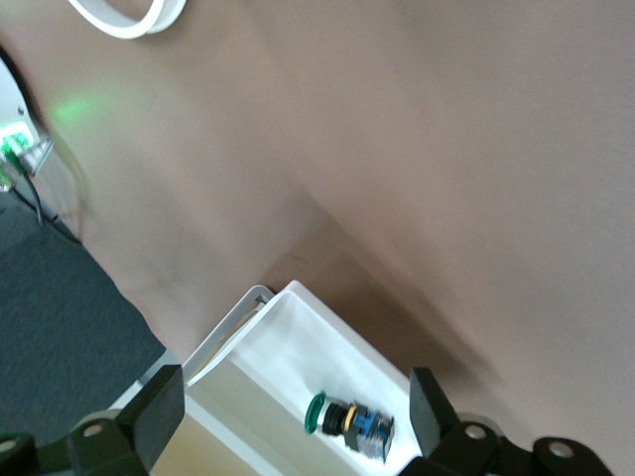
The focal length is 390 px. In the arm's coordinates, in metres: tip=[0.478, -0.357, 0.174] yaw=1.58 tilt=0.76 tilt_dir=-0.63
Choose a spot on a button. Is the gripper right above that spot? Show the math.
Button: at (351, 426)
Going straight down, the gripper lands at: (424, 192)
Gap right in the picture ≈ -0.013 m
Gap up in the picture ≈ -0.232 m
Picture right, in the arm's axes = (cos(yaw), sin(yaw)) = (cos(1.58), sin(1.58)) = (-0.009, 1.000)
Picture up, in the arm's axes = (-sin(yaw), cos(yaw)) = (-1.000, -0.009)
Move = gap right × picture right + gap up × picture up = -0.013 × (-0.009, 1.000) + (-0.232) × (-1.000, -0.009) = (0.232, -0.011) m
Target = tip + move = (0.478, -0.357) + (0.232, -0.011) = (0.710, -0.368) m
Length of the move = √(0.232² + (-0.011)²) = 0.232 m
Lined up (within 0.02 m)? 0.232 ≥ 0.02, so no
